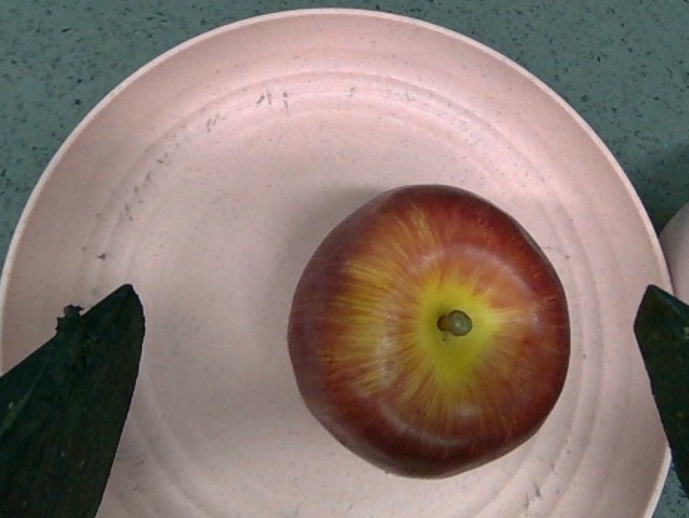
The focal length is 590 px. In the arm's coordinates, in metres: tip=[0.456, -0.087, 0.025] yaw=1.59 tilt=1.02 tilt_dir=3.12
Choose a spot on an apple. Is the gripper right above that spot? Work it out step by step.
Apple: at (432, 332)
Spot straight below the gripper: (349, 366)
Error right in the picture: about 0.020 m
Error up in the picture: about 0.009 m
Picture right, in the arm's axes = (cos(yaw), sin(yaw)) = (cos(1.59), sin(1.59)) = (-0.019, 1.000)
Picture up, in the arm's axes = (-sin(yaw), cos(yaw)) = (-1.000, -0.019)
Move = error right * picture right + error up * picture up = 0.020 * (-0.019, 1.000) + 0.009 * (-1.000, -0.019) = (-0.009, 0.020) m
Target = tip + move = (0.456, -0.087) + (-0.009, 0.020) = (0.447, -0.067) m
Distance to move = sqrt((-0.009)^2 + 0.020^2) = 0.022 m
Lined up (within 0.02 m)? 0.022 >= 0.02, so no
